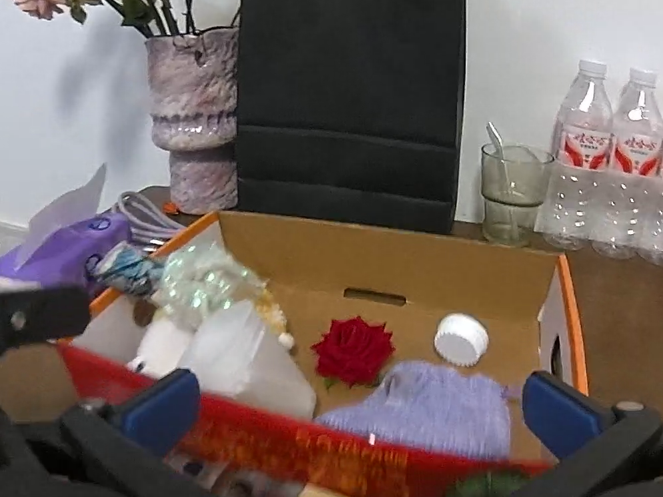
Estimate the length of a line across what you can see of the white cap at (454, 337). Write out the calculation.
True size ≈ 4.2 cm
Edge pixels: (436, 328), (485, 352)
Size in pixels = sqrt((485 - 436)^2 + (352 - 328)^2) = 55 px
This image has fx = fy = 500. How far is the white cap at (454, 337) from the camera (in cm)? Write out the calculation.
Depth = focal length * true size / size in pixels = 500 * 4.2 / 55 = 38.2 cm
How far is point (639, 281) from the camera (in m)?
0.51
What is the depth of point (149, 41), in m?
0.53
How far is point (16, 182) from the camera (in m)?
0.90
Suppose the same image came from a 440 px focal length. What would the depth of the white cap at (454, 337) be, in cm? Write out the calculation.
Depth = focal length * true size / size in pixels = 440 * 4.2 / 55 = 33.6 cm
